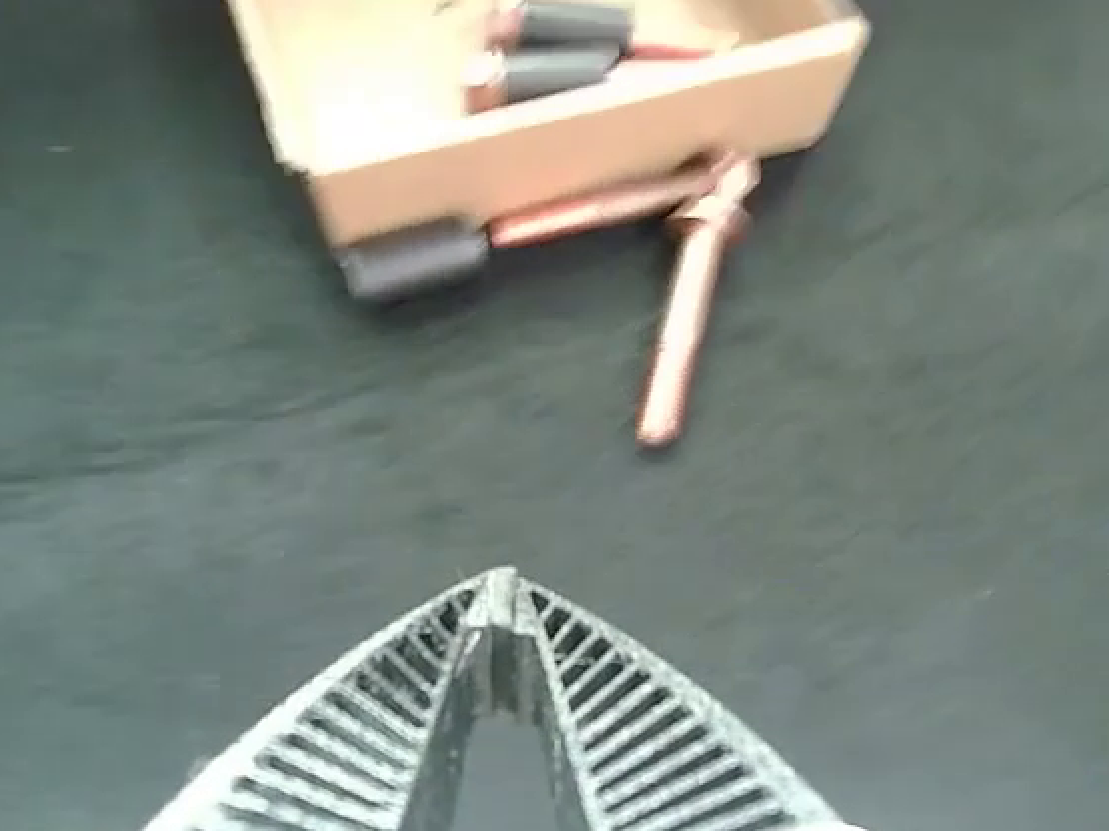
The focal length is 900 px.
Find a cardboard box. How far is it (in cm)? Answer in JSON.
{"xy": [356, 70], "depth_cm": 25.8}
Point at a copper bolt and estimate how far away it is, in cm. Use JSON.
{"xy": [712, 222], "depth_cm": 23.2}
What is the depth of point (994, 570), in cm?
21.2
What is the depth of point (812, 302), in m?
0.234
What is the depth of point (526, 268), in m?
0.238
